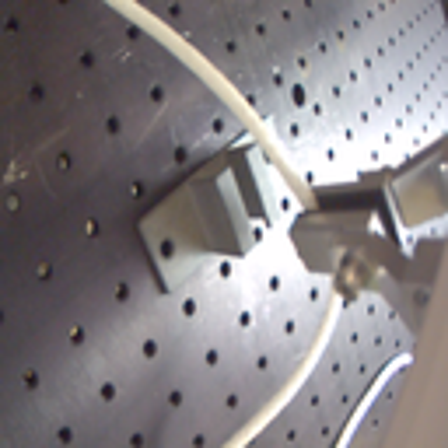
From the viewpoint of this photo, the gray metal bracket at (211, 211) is 0.163 m away.
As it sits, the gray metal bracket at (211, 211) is 0.028 m tall.
